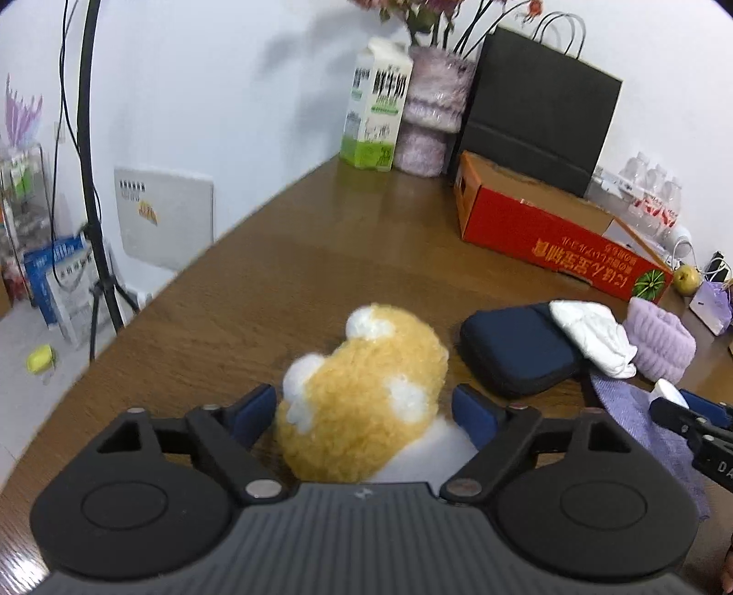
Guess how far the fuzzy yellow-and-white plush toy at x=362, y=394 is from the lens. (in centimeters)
Approximately 11.5 centimeters.

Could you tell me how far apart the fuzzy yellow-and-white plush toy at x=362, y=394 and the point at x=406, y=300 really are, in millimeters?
Approximately 160 millimeters.

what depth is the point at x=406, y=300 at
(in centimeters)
Approximately 26.8 centimeters.

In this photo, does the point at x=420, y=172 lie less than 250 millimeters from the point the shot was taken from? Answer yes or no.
No.

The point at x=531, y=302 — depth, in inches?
Approximately 12.2 inches.

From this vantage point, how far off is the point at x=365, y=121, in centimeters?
Approximately 49.4 centimeters.

